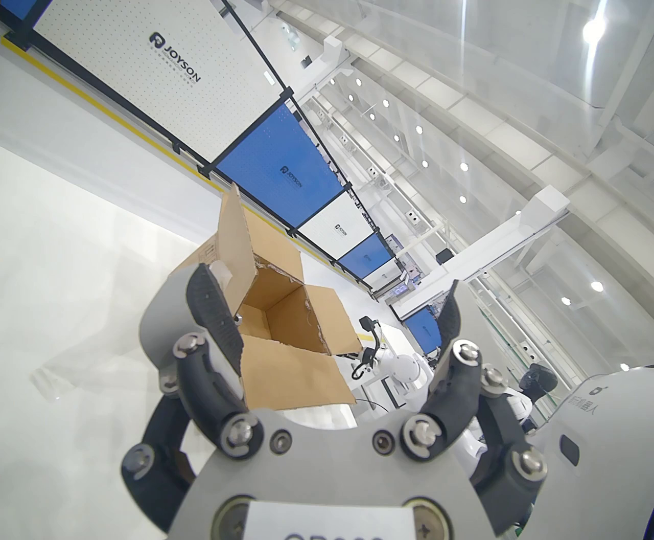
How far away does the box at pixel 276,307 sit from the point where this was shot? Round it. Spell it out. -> seventy-three centimetres
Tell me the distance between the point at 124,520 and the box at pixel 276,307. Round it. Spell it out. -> fifty-two centimetres
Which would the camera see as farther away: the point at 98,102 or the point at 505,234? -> the point at 505,234
